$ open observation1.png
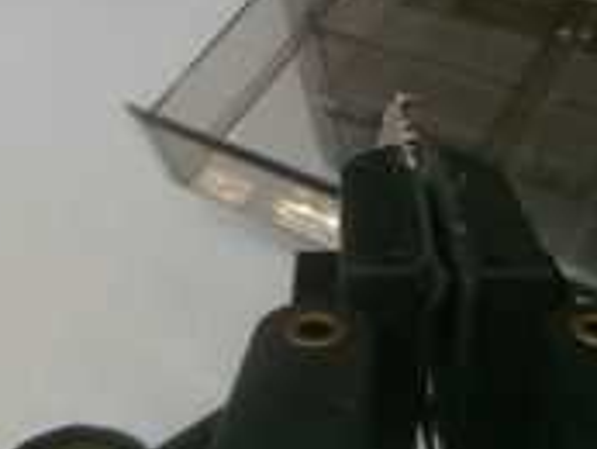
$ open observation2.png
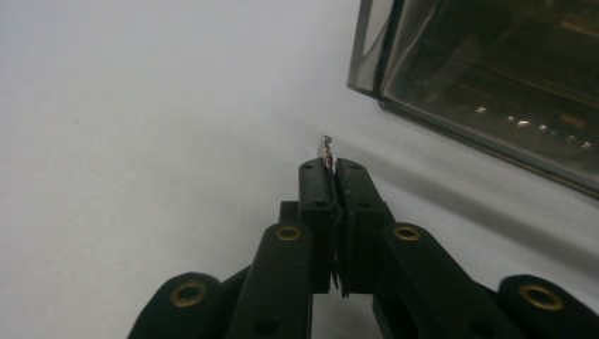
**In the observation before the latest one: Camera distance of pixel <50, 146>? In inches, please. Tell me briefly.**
Seen from the camera, pixel <50, 146> lies at a depth of 12.7 inches.

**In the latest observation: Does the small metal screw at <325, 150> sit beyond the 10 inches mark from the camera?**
no

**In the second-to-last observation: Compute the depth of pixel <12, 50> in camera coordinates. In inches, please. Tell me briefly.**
Pixel <12, 50> sits 14.6 inches from the camera.

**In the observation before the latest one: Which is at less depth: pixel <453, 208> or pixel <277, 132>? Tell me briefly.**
Between pixel <453, 208> and pixel <277, 132>, the one closer to the camera is pixel <453, 208>.

